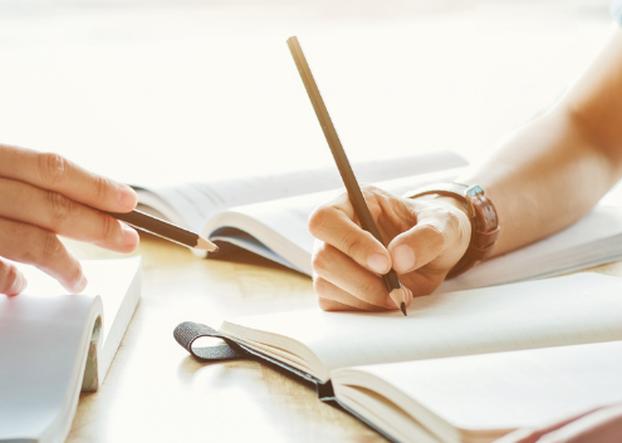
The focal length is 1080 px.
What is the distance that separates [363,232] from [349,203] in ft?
0.29

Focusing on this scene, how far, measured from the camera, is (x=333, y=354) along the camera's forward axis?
733 millimetres

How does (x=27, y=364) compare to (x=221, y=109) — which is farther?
(x=221, y=109)

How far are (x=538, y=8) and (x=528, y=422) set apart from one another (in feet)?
9.65

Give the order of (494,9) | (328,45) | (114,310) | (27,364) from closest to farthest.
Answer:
(27,364) → (114,310) → (328,45) → (494,9)

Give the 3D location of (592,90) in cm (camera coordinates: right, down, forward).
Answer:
(32, -15, 128)

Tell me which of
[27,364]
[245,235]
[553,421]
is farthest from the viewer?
[245,235]

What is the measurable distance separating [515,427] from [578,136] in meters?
0.70

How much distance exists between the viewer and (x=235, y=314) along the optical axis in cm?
92

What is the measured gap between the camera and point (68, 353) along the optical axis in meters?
0.70

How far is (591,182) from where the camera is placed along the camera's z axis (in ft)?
3.88

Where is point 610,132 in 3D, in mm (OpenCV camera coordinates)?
(333, -99, 1254)

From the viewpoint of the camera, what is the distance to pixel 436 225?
92 cm

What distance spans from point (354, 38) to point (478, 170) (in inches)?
69.6

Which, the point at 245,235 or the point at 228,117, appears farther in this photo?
the point at 228,117

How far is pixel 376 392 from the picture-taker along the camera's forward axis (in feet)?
2.22

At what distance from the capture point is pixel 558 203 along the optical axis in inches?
44.3

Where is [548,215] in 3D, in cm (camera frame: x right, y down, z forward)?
(24, -1, 111)

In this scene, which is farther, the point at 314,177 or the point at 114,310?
the point at 314,177

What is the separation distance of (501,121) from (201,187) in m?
0.96

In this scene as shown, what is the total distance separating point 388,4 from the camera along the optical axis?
10.9ft

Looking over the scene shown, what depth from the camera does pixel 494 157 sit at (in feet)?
3.75

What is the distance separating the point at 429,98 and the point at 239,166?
34.8 inches
